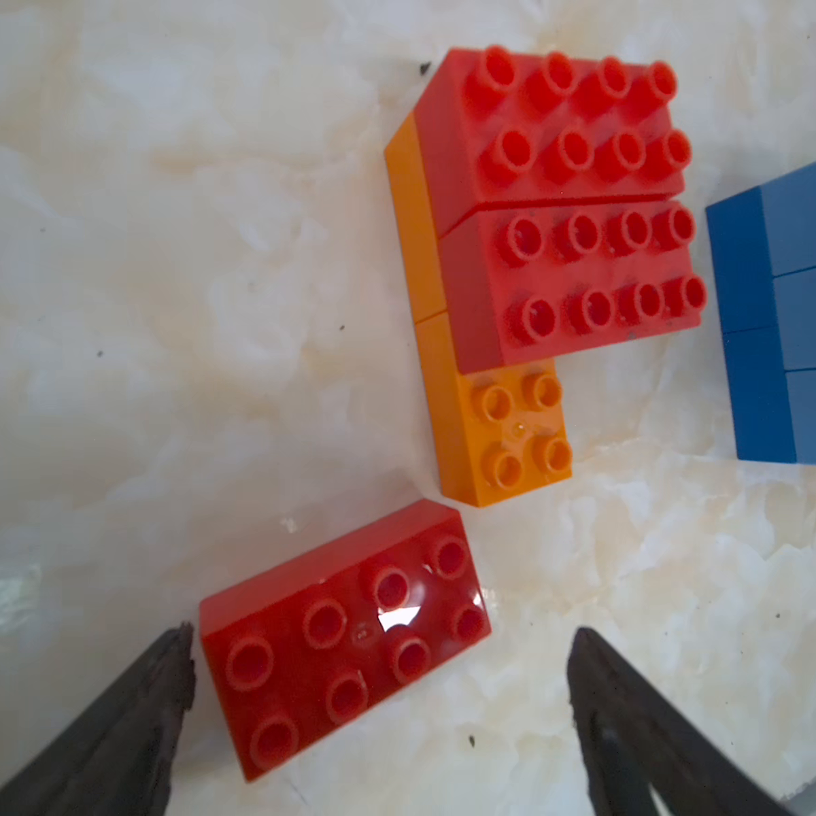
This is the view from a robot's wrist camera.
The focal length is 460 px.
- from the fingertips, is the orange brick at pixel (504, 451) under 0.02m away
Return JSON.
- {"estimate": false}
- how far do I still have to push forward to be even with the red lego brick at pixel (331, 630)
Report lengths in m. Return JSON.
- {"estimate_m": 0.006}
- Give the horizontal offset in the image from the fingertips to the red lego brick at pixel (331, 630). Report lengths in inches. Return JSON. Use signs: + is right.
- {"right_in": -0.4}
